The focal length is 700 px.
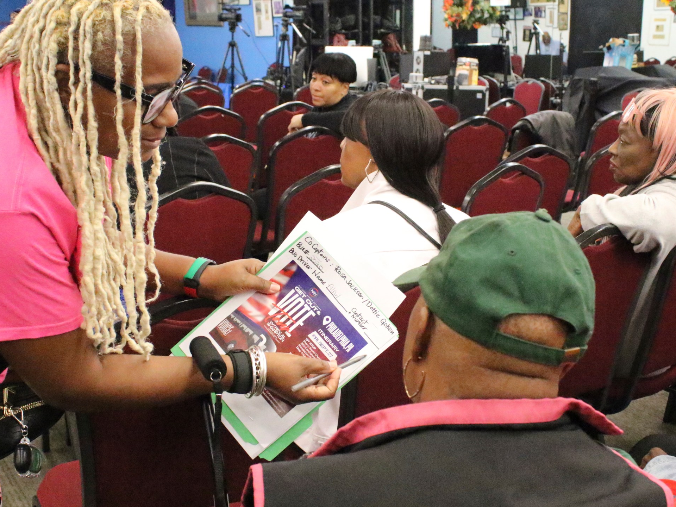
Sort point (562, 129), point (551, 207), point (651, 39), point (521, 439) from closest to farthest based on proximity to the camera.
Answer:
point (521, 439)
point (551, 207)
point (562, 129)
point (651, 39)

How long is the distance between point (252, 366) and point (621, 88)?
561 centimetres

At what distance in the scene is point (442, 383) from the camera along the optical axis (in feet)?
2.82

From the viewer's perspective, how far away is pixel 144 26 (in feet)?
3.14

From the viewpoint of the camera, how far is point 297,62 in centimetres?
960

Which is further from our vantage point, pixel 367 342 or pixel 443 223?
pixel 443 223

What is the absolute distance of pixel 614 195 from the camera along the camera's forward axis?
2.10m

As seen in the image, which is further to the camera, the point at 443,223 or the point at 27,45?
the point at 443,223

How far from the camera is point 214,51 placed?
525 inches

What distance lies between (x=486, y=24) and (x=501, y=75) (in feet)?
2.74

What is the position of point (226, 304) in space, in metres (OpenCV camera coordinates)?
(-0.19, 0.09, 1.21)

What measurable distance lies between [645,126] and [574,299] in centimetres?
169

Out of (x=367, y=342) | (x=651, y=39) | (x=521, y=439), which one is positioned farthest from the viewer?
(x=651, y=39)

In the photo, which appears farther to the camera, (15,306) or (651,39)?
(651,39)

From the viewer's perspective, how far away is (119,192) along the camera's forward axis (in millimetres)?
1025

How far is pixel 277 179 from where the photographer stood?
352cm

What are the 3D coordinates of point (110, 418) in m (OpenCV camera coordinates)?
(-0.38, 0.27, 1.15)

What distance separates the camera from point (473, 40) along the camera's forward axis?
14636 mm

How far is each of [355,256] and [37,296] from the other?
1.63 ft

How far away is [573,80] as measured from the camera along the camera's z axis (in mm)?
6441

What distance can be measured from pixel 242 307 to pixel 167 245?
114 centimetres

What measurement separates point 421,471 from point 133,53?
2.18 ft

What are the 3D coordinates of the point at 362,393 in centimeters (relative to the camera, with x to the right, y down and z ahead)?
(5, 28, 139)
